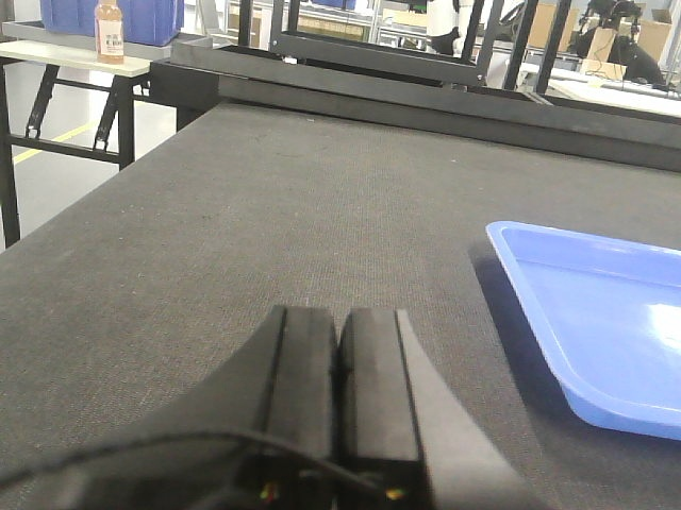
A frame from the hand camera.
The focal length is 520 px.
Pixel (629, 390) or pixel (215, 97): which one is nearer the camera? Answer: pixel (629, 390)
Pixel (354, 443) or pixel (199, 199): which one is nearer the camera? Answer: pixel (354, 443)
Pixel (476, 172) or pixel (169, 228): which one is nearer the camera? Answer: pixel (169, 228)
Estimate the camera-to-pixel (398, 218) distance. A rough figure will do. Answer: 0.58 m
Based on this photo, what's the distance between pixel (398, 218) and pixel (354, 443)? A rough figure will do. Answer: 0.51 m
